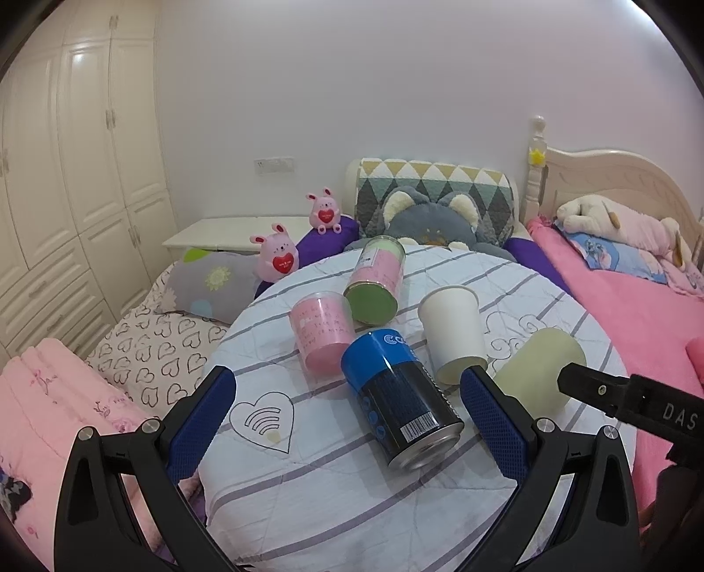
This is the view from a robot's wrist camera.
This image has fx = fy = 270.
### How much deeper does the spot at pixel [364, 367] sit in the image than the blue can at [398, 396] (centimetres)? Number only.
3.1

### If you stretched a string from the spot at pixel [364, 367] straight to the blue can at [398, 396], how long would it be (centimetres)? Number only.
4.1

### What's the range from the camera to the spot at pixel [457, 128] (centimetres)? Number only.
95.5

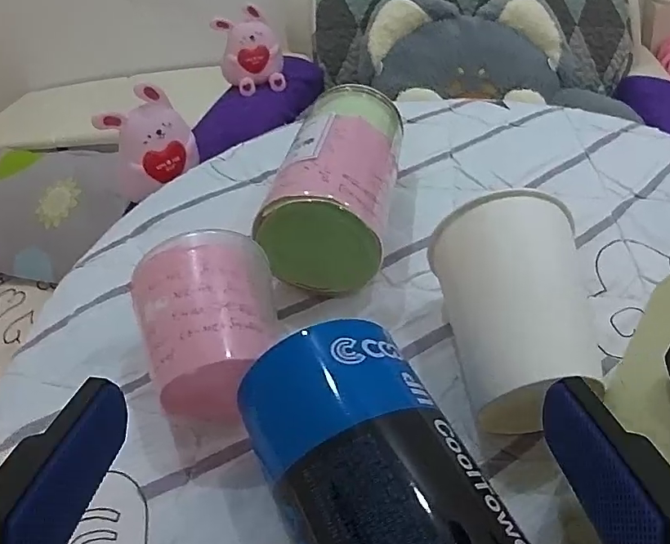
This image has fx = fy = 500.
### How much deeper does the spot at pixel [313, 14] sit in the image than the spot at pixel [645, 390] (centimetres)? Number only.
81.0

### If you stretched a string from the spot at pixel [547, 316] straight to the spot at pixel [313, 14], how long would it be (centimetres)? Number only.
95.3

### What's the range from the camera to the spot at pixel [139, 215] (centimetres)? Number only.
34.3

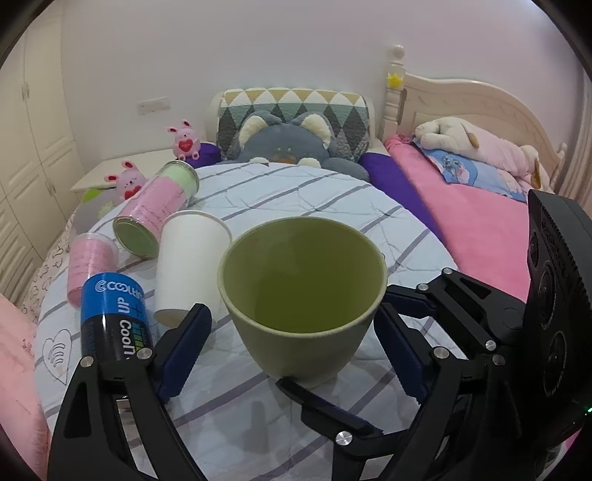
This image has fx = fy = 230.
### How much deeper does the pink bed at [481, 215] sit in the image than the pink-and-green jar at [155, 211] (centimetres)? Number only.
34.9

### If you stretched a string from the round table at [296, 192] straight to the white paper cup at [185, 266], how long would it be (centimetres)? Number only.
21.5

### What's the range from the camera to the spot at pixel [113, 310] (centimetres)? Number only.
12.2

